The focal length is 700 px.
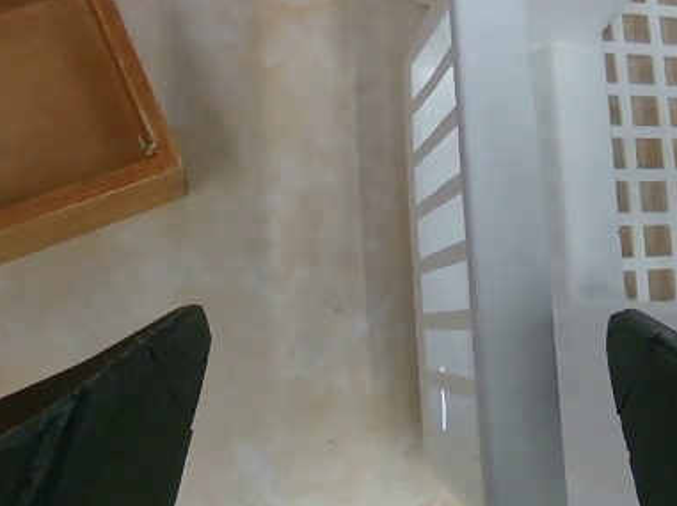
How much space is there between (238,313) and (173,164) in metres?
0.070

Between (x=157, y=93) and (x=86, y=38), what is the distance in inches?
1.22

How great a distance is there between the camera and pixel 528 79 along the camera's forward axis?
14.3 centimetres

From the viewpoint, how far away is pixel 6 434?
0.088 m

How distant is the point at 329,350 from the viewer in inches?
10.69

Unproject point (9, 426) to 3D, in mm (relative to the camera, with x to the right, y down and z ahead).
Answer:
(-41, 22, 90)

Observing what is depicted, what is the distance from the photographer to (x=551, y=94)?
0.266 m

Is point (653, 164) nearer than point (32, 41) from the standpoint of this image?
No

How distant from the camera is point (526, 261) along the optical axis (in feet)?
0.453

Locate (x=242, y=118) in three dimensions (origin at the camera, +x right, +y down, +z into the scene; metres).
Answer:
(-0.037, -0.052, 0.272)

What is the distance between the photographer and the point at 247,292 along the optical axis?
0.268 meters

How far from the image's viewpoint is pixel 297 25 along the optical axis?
280mm

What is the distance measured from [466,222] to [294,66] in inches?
6.33

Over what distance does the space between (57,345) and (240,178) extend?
0.289ft

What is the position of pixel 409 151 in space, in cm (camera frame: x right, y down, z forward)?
(2.9, -4.0, 27.5)

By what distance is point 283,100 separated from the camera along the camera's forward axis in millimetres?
276

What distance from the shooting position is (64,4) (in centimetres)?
26.0

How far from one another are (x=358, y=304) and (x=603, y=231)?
10.1 cm

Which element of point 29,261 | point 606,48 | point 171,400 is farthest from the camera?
point 606,48

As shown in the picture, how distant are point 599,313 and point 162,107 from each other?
0.184 metres

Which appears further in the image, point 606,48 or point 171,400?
point 606,48

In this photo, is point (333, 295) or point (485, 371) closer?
point (485, 371)

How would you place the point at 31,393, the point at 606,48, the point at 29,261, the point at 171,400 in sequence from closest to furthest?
1. the point at 31,393
2. the point at 171,400
3. the point at 29,261
4. the point at 606,48
